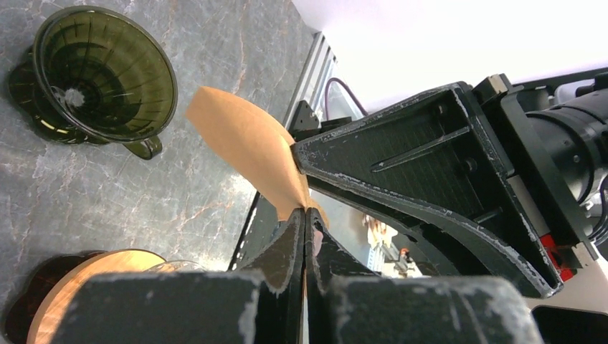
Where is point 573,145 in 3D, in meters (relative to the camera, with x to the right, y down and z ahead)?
(0.132, -0.014, 0.153)

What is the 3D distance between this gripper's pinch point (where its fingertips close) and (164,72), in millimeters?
220

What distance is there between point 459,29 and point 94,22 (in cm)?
64.5

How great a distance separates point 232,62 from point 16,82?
268mm

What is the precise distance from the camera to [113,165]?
0.32 metres

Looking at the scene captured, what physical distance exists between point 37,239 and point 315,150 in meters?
0.27

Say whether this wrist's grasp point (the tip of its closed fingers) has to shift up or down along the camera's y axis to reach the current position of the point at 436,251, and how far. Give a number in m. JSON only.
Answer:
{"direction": "down", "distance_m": 0.024}

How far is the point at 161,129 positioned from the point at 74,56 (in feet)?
0.30

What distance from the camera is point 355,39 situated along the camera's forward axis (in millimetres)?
713

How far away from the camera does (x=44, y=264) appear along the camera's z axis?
26.2cm

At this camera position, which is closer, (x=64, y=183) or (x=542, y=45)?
(x=64, y=183)

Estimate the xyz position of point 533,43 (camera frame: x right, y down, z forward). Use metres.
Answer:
(0.456, -0.263, 0.623)

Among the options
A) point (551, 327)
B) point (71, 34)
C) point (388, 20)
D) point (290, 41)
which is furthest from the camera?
point (388, 20)

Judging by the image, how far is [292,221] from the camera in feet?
0.39

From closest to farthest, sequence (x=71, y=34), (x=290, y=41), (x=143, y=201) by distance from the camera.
(x=71, y=34) → (x=143, y=201) → (x=290, y=41)

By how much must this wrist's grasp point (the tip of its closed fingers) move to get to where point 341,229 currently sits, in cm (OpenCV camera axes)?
(7.8, 11.4, 57.6)

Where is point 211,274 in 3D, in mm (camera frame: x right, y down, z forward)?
(-11, 11, 34)

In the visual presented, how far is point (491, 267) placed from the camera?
0.14 meters

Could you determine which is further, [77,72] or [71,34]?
[77,72]

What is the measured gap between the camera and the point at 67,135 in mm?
278

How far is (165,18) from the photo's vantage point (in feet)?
1.24

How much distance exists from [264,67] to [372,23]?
28.8 cm

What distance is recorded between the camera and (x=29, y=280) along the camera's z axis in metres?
0.25

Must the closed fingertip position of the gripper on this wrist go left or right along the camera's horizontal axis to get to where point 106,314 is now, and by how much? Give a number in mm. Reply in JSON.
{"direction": "left", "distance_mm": 18}

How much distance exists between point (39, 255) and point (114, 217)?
6.5 cm

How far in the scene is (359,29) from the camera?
685 mm

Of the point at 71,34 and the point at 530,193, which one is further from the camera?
the point at 71,34
